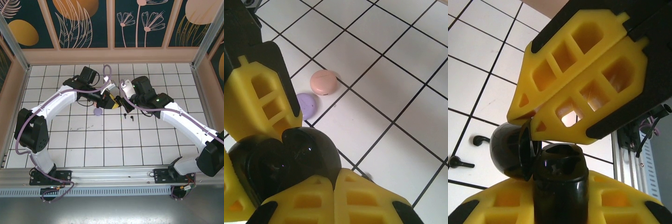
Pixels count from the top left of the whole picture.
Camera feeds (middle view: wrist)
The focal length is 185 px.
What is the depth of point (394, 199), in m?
0.064
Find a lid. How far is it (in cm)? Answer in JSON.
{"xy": [311, 149], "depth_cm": 8.1}
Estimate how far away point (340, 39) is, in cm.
38.5
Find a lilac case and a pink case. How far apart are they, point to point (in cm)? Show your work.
Lilac case: pixel (305, 105), depth: about 31.4 cm
Pink case: pixel (324, 82), depth: about 33.0 cm
Gap across the image: about 5.2 cm
Depth gap = 33.0 - 31.4 = 1.6 cm
Total distance = sqrt(gap across the image^2 + depth gap^2) = sqrt(5.2^2 + 1.6^2) = 5.4 cm
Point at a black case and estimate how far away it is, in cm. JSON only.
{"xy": [262, 168], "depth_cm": 7.7}
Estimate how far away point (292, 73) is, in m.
0.362
